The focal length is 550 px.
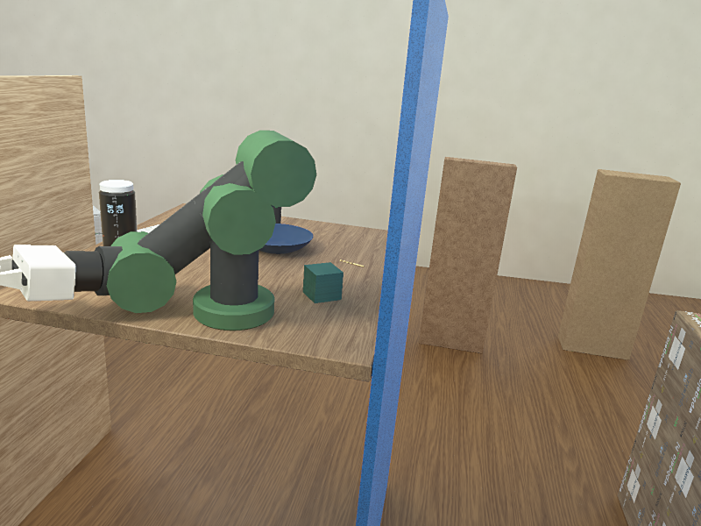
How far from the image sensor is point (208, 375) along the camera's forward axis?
95.55 inches

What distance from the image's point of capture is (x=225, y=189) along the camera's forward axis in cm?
87.2

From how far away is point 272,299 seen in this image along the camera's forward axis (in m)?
0.978

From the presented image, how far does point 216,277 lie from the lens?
93.0 centimetres

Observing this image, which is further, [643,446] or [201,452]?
[201,452]

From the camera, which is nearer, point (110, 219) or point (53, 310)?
point (53, 310)

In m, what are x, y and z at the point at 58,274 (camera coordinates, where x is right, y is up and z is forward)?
(-0.435, -0.018, 0.813)

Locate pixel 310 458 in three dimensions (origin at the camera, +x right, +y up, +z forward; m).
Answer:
(-0.144, -0.708, 1.975)

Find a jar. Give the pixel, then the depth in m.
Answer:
(116, 209), 1.184 m

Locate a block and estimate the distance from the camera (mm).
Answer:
(322, 282), 1051 mm

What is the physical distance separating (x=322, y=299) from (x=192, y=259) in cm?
26.1

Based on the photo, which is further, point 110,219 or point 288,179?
point 110,219

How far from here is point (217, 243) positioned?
0.871m

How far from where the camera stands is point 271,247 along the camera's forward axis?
125.4cm

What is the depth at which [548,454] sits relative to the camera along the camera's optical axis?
2.106 metres

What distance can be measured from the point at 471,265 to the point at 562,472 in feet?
3.356

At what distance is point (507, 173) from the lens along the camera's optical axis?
98.49 inches

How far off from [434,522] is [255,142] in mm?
1399

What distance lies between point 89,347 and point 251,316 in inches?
45.80
